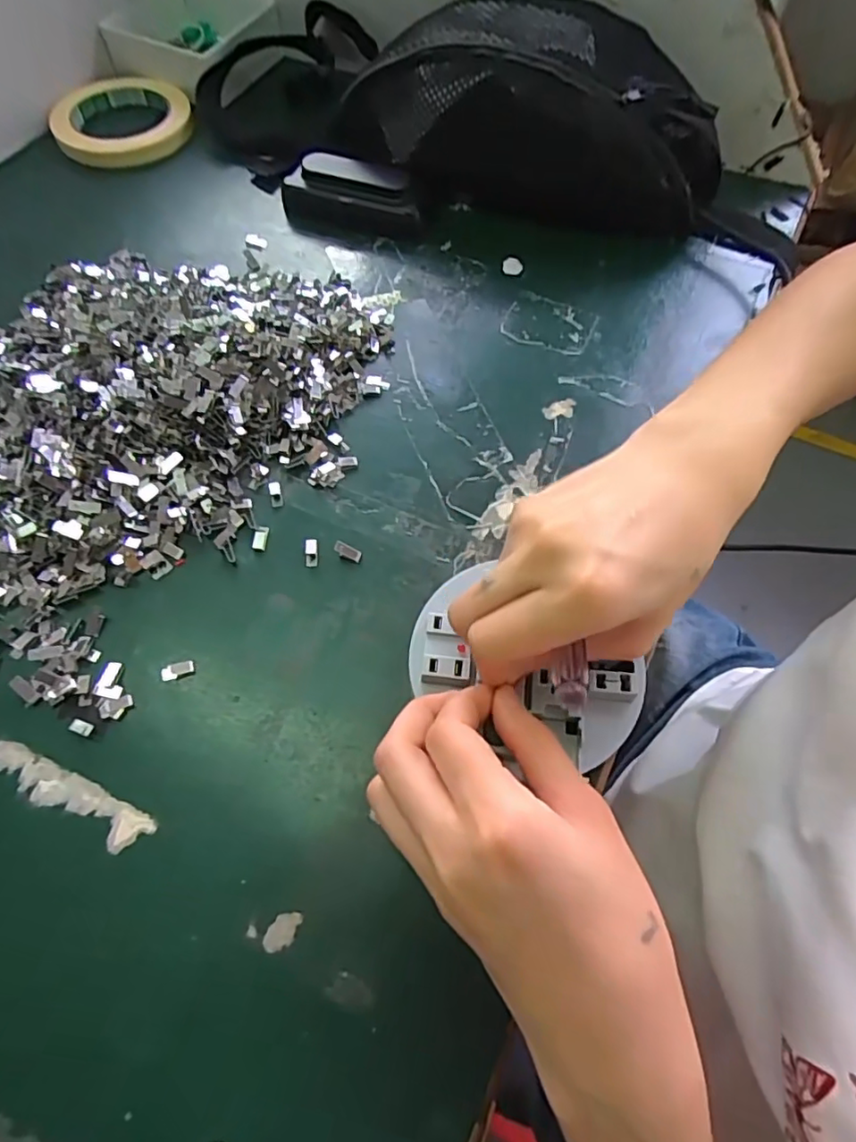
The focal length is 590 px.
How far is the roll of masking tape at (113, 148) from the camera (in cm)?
48.6
